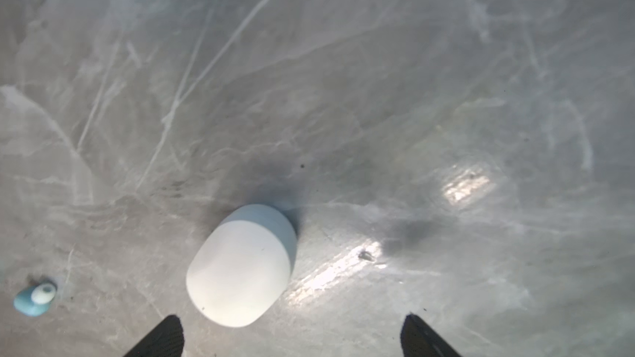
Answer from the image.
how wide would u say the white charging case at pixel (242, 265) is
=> about 4.0 cm
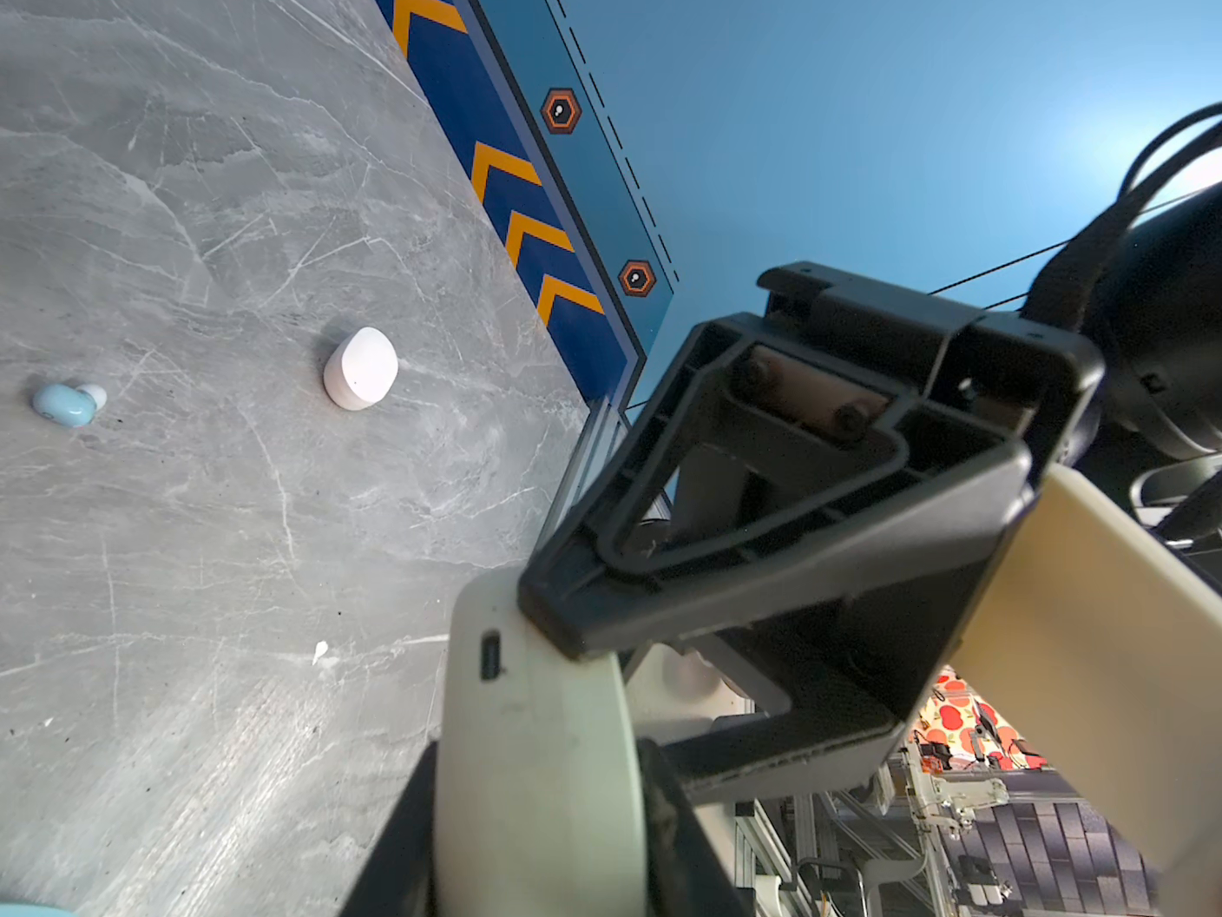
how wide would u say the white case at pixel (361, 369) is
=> about 5.8 cm
